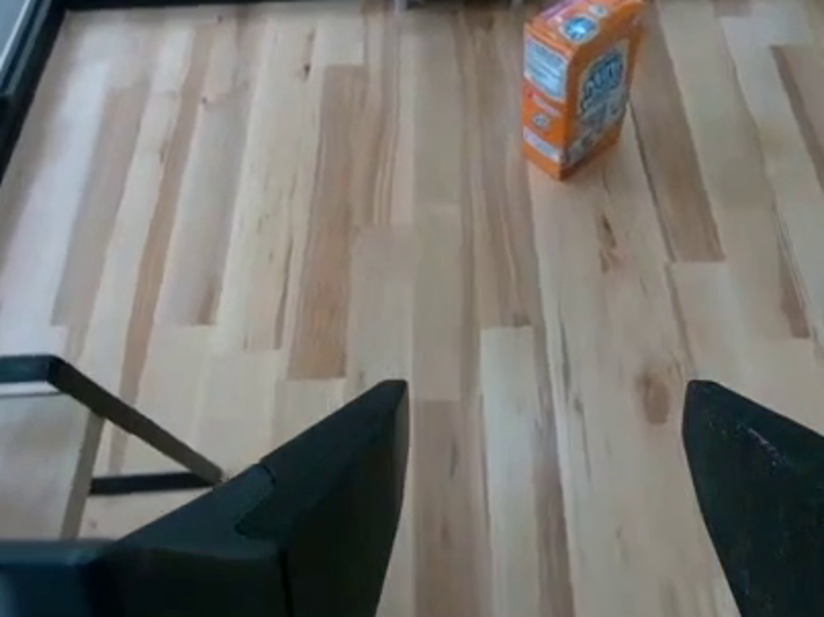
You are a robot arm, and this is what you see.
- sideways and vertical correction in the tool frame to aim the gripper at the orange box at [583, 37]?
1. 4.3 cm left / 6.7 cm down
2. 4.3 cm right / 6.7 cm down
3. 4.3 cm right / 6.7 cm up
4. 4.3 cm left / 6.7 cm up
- 3
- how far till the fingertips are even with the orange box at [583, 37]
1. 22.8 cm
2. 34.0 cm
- 2
